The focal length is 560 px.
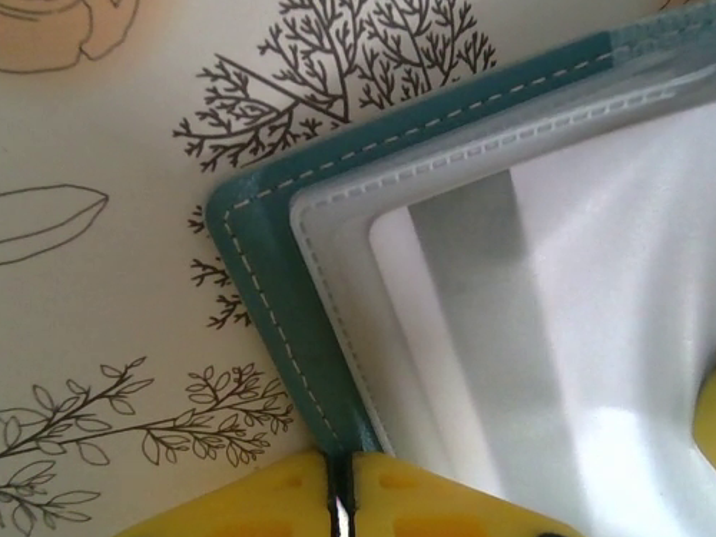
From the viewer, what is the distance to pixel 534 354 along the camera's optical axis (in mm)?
89

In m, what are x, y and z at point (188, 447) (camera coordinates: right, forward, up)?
(-0.026, 0.083, -0.027)

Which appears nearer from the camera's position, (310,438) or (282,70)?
(282,70)

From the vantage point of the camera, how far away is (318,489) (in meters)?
0.075

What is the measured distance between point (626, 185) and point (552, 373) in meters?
0.031

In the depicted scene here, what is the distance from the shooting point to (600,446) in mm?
101

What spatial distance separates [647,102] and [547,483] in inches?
2.61

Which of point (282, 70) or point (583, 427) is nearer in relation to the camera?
point (282, 70)

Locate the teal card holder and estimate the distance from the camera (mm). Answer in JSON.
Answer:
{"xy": [279, 287], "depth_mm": 78}

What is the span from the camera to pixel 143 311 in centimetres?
7.4

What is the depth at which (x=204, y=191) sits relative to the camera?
0.072 metres

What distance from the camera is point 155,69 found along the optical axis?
65mm

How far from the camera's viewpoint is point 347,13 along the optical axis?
0.234 feet

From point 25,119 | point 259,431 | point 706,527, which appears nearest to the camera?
point 25,119

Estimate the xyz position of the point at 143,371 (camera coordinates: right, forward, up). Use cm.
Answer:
(-3.0, 7.6, -1.4)

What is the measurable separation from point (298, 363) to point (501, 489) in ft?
0.150

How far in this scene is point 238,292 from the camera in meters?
0.077

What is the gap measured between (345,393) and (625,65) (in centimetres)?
6.2
